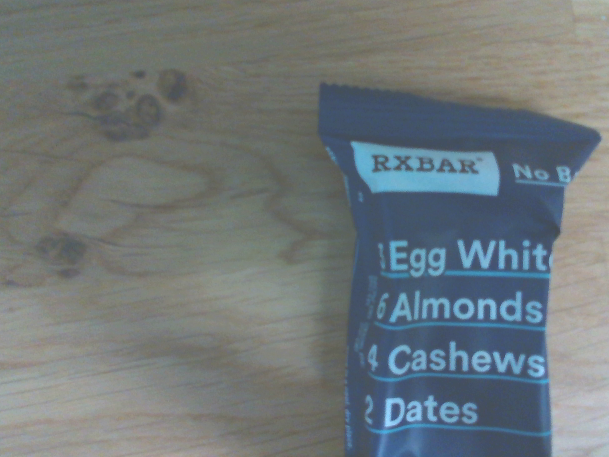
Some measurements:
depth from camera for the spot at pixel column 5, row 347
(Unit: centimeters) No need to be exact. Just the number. 15
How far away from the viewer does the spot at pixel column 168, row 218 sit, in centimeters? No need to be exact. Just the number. 15
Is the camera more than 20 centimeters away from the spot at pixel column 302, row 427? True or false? False.
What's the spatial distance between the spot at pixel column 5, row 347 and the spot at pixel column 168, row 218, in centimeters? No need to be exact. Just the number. 5
